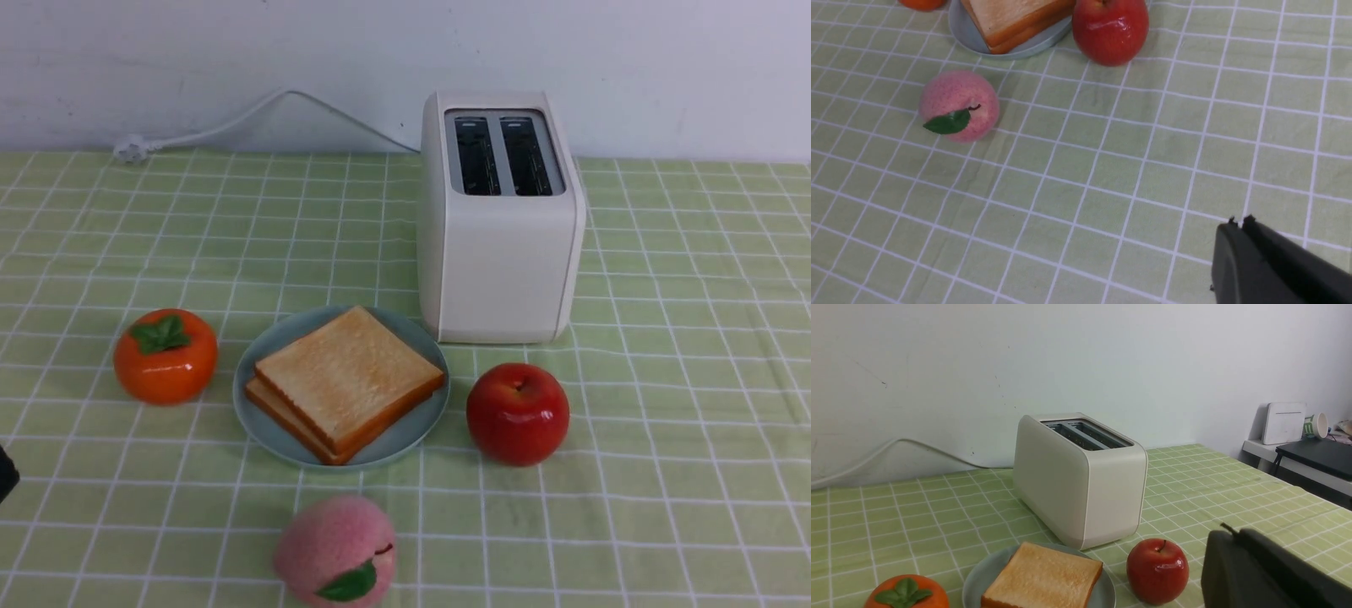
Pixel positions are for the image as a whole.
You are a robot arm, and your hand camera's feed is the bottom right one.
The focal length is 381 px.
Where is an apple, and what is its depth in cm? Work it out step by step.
Pixel: (1158, 570)
Edges: (1128, 579), (1187, 562)
Apparent size = √((1187 − 1128)² + (579 − 562)²) = 61 px
True size ≈ 7.9 cm
Distance = focal length × true size ÷ apparent size = 381 × 7.9 ÷ 61 = 49.3 cm
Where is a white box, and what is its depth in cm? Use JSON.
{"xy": [1283, 423], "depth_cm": 137.6}
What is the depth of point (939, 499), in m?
0.680
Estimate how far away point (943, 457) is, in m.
0.789
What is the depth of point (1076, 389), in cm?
89.2
